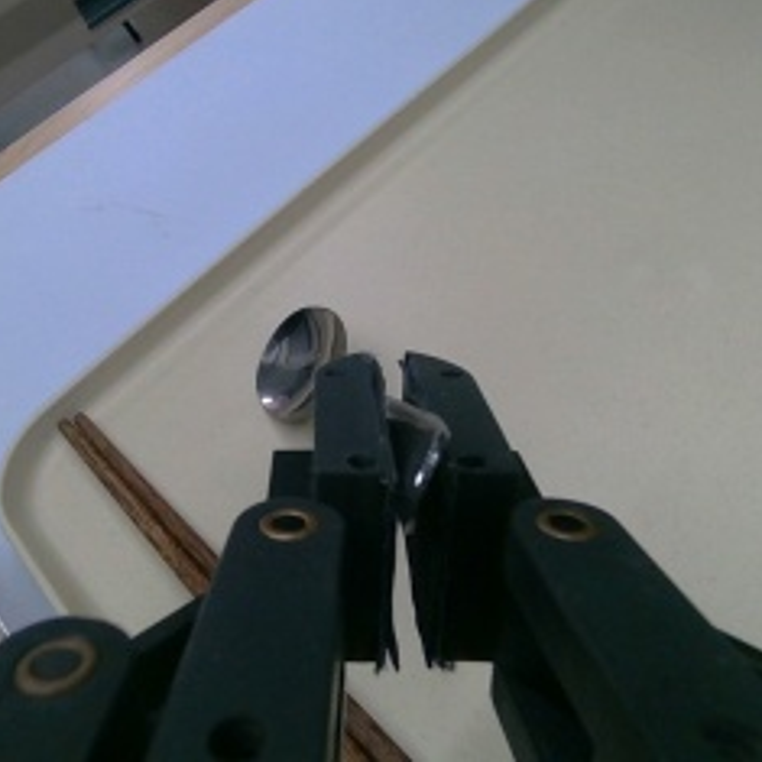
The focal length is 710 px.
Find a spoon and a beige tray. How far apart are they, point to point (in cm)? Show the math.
Spoon: at (306, 342), depth ≈ 22.0 cm
Beige tray: at (646, 222), depth ≈ 22.7 cm
Offset in the image plane ≈ 11.7 cm
Depth offset = 22.7 - 22.0 = 0.7 cm
Distance = sqrt(offset in the image plane^2 + depth offset^2) = sqrt(11.7^2 + 0.7^2) = 11.7 cm
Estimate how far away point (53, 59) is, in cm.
137.3
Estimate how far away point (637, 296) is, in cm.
20.9
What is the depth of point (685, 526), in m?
0.162
